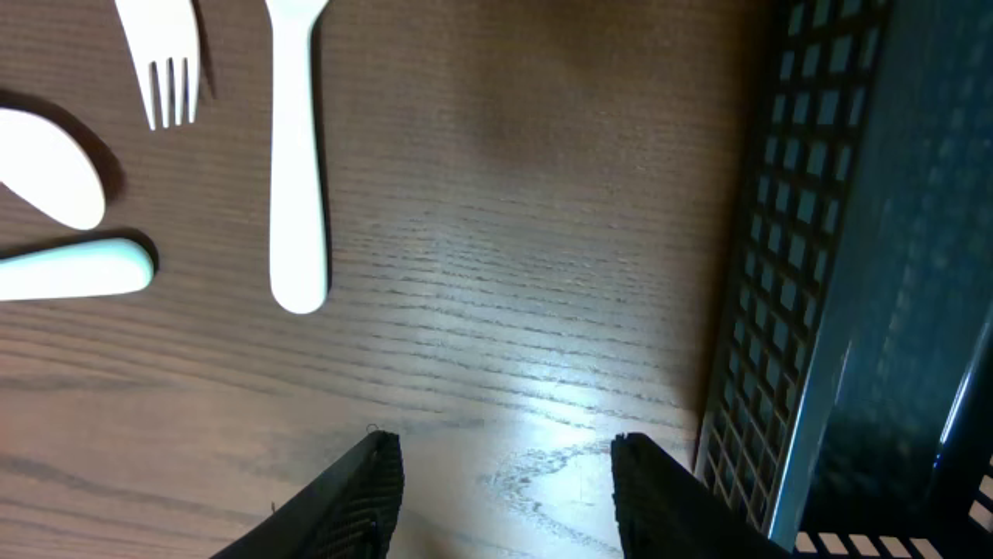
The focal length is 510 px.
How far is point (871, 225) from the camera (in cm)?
10.3
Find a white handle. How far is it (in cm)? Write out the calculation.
Pixel: (95, 269)
Edges: (73, 246), (77, 295)
Apparent size = √((77 - 73)² + (295 - 246)²) = 49 px
Real size ≈ 2.0 cm
Depth = focal length × real size / apparent size = 510 × 2.0 / 49 = 20.8 cm
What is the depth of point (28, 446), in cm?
23.6
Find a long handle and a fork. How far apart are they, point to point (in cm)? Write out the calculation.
Long handle: at (298, 247), depth ≈ 19.2 cm
Fork: at (171, 45), depth ≈ 17.2 cm
Gap across the image ≈ 7.8 cm
Depth gap = 19.2 - 17.2 = 2.0 cm
Distance = √(gap across the image² + depth gap²) = √(7.8² + 2.0²) = 8.1 cm
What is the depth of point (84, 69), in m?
0.18
